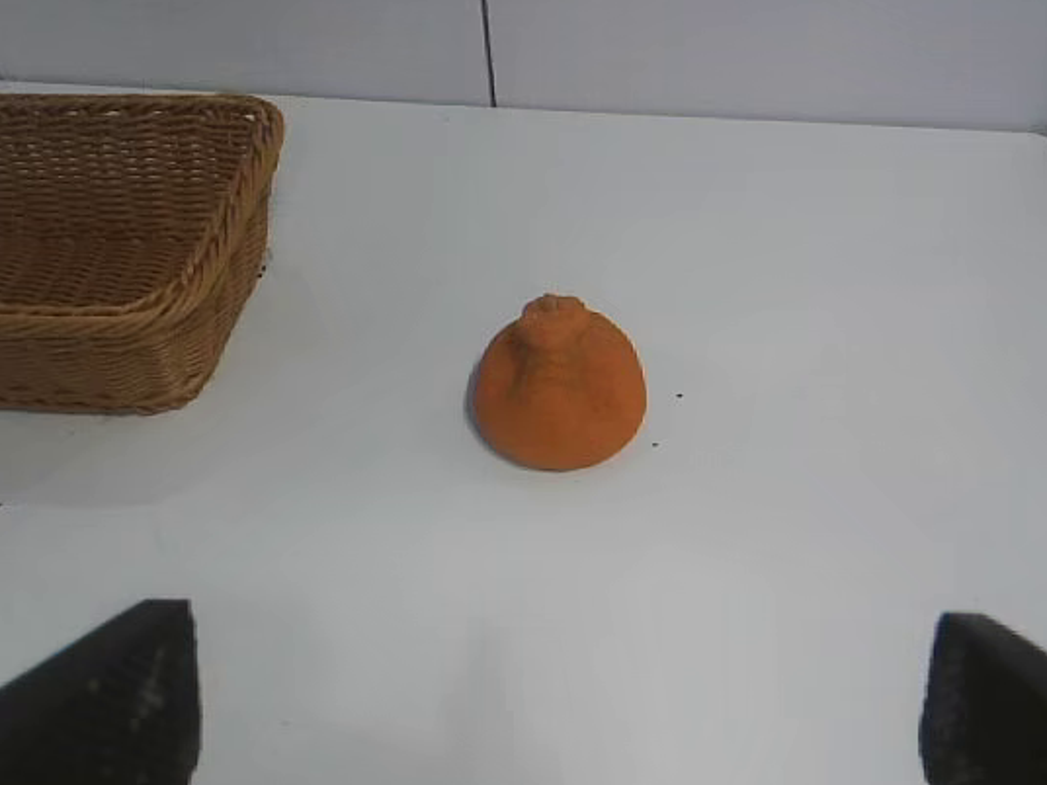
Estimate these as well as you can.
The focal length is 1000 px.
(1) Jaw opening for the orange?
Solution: 0.083 meters
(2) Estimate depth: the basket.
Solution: 0.432 meters
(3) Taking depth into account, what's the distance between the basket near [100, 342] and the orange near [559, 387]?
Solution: 0.198 meters
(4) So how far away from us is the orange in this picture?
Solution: 0.448 meters
